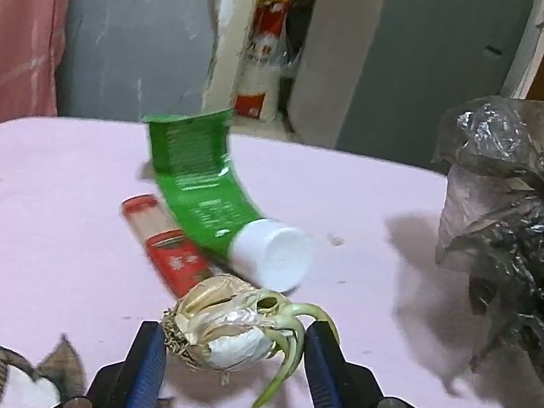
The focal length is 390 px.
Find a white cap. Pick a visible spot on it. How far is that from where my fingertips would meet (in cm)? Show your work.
Where the fingertips would meet: pixel (230, 334), depth: about 13.1 cm
White cap: pixel (270, 252), depth: about 17.2 cm
Forward = object depth - fingertip depth = 17.2 - 13.1 = 4.1 cm
Right of the fingertips: about 1.7 cm
Down from the fingertips: about -2.6 cm
Straight-line distance = sqrt(forward^2 + right^2 + down^2) = sqrt(4.1^2 + 1.7^2 + (-2.6)^2) = 5.1 cm
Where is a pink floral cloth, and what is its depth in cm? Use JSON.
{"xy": [9, 281], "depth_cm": 16.1}
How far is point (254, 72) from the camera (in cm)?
137.8
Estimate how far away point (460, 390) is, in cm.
15.6
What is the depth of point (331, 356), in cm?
9.3
